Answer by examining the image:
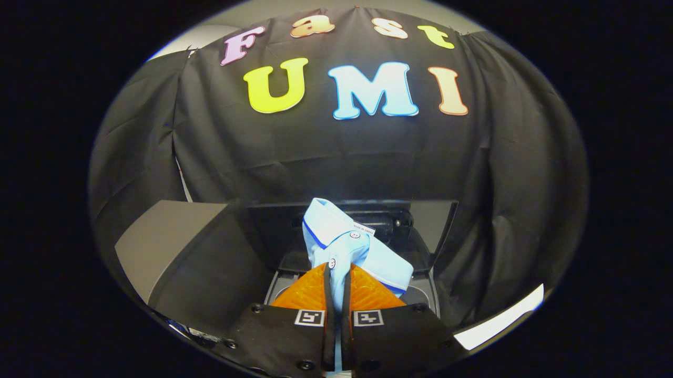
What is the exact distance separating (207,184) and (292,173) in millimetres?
487

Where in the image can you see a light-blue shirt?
(344,241)

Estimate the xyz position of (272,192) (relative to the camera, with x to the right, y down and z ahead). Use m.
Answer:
(-0.346, -0.019, 0.824)

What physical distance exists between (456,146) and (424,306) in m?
0.79

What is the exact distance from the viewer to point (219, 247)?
0.24 m

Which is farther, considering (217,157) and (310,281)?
(217,157)

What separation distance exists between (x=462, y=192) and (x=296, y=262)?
820mm

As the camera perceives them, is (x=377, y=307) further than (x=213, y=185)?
No

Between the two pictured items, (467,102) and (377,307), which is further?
(467,102)

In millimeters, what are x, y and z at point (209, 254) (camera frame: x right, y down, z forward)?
(-221, 113, 211)

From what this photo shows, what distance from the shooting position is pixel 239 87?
0.56 meters

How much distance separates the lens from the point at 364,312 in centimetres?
6.4

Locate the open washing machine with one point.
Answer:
[425,294]

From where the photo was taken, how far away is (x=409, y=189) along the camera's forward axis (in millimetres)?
741

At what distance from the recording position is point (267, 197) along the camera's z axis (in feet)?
2.74

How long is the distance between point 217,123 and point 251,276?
793 millimetres

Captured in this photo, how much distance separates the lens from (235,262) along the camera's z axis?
0.915 ft

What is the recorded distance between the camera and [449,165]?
65.6 cm

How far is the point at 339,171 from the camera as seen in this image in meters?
0.75
